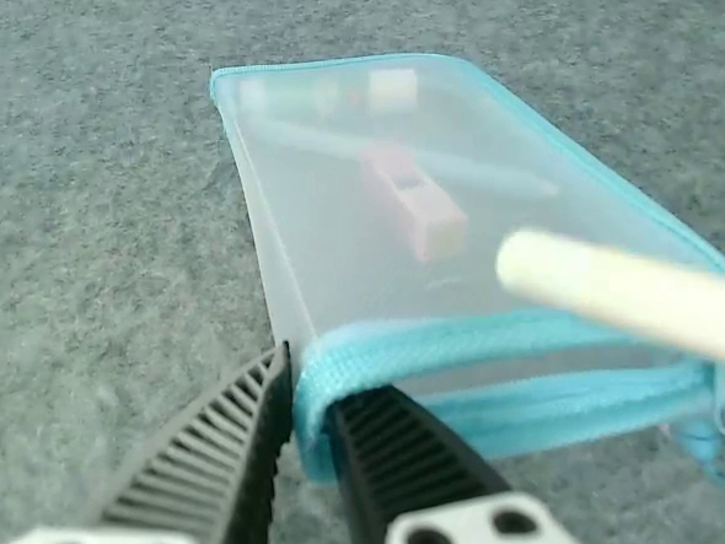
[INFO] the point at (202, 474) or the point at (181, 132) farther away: the point at (181, 132)
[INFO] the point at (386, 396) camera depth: 4.2 inches
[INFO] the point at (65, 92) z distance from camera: 11.0 inches
